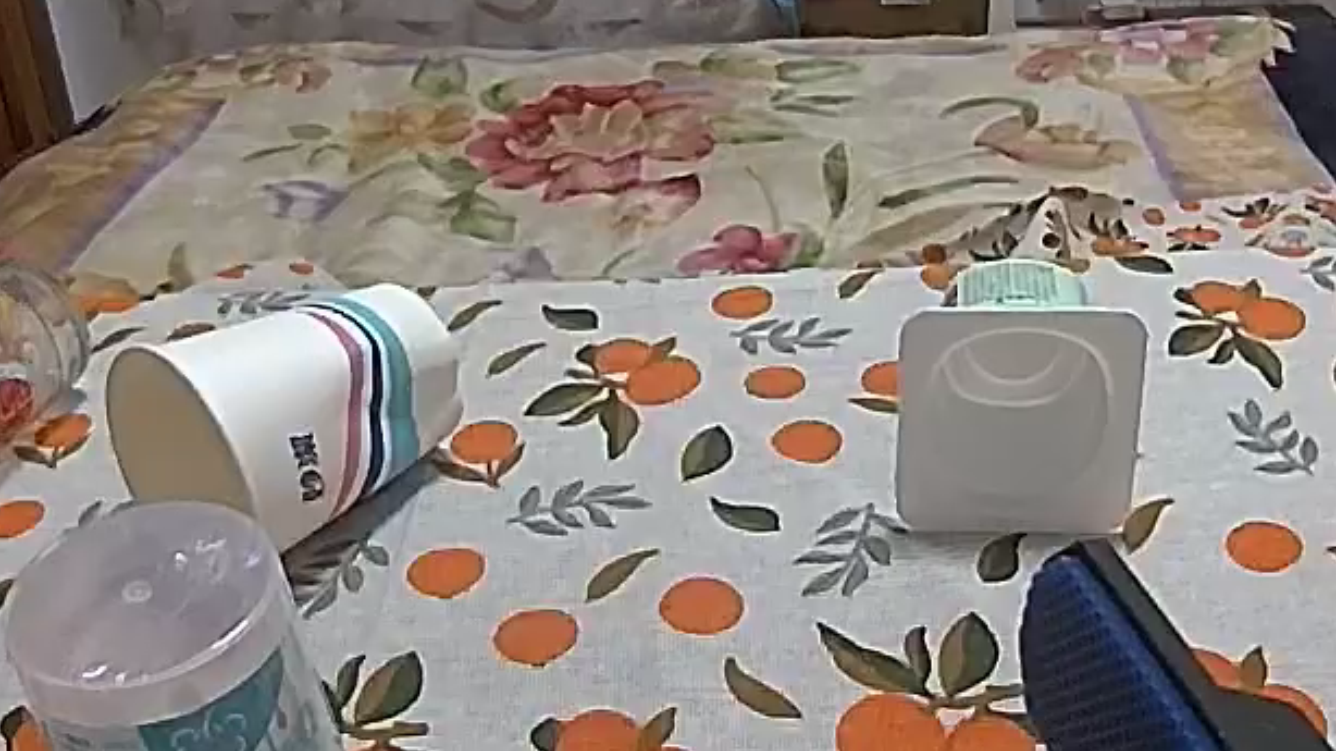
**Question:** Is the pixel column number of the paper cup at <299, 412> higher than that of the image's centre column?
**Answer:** no

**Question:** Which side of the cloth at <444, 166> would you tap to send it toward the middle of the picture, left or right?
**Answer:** left

